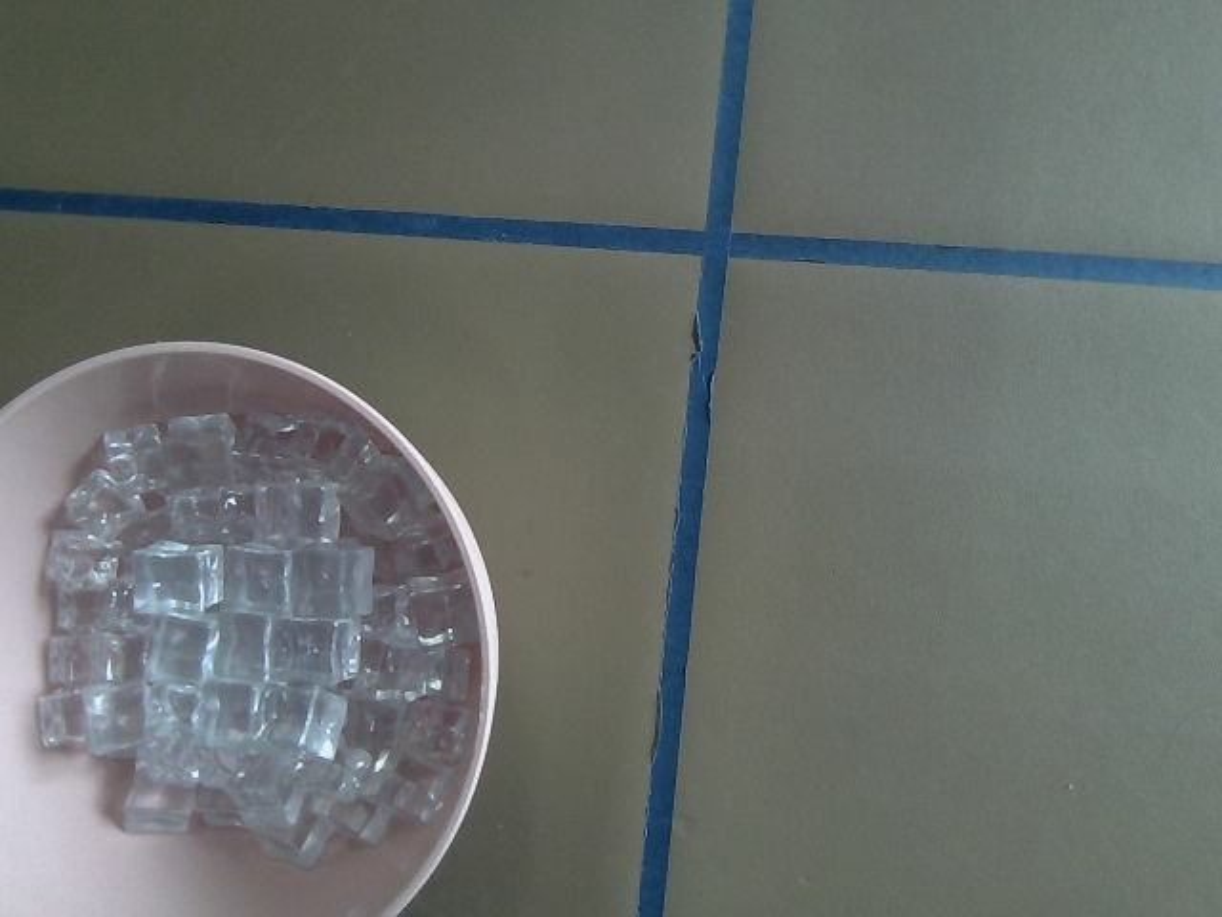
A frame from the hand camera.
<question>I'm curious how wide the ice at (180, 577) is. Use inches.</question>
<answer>1.3 inches</answer>
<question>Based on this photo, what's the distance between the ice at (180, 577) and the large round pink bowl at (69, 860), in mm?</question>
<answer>109 millimetres</answer>
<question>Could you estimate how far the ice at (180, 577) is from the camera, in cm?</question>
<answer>31.3 centimetres</answer>
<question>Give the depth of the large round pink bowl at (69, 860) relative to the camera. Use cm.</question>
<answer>31.3 centimetres</answer>
